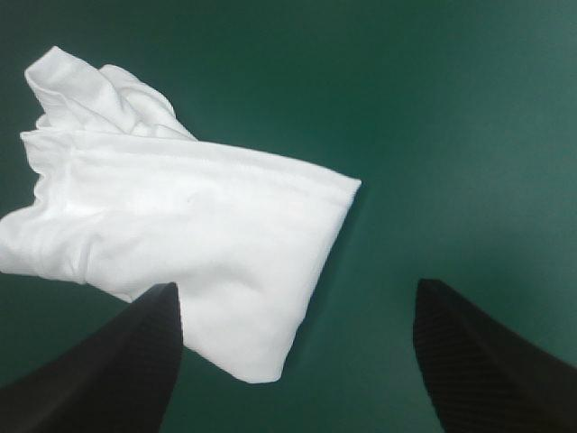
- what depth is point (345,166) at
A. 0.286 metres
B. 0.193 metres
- A.
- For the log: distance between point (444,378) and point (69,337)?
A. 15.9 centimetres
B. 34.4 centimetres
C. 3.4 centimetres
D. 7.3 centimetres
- B.
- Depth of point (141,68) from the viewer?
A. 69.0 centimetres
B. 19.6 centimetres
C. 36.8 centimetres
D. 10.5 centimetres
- C.
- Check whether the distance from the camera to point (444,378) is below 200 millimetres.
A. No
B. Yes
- B.
